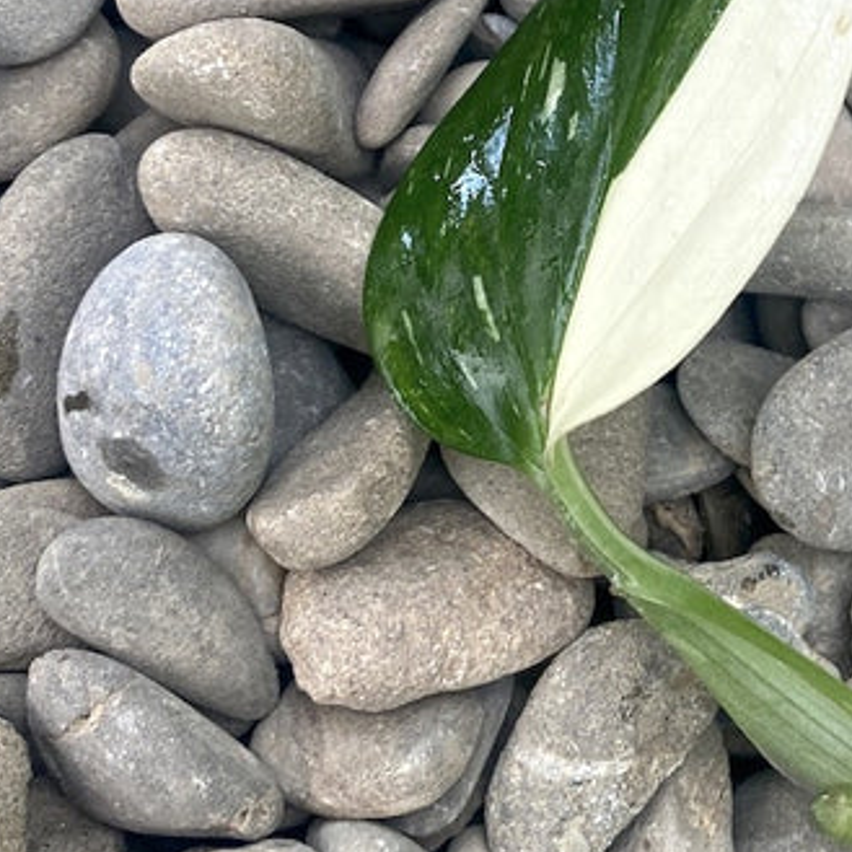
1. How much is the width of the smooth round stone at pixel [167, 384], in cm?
About 2.7cm
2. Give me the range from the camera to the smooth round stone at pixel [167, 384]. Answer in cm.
About 31.5cm
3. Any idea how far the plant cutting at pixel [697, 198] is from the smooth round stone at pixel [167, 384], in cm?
About 7.1cm
